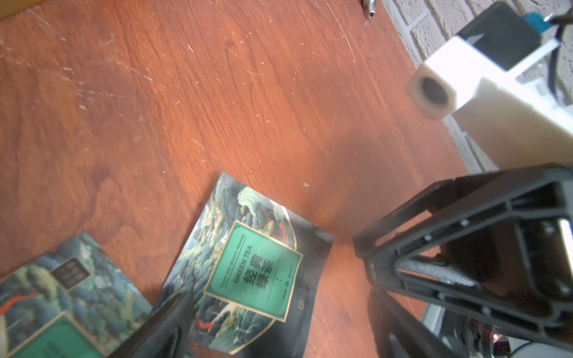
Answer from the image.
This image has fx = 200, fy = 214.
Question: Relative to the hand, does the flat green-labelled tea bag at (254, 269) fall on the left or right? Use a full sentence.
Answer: To line up with the flat green-labelled tea bag, the gripper must shift left.

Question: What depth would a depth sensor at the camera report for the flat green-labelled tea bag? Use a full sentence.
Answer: In this image, the depth of the flat green-labelled tea bag is roughly 123 mm.

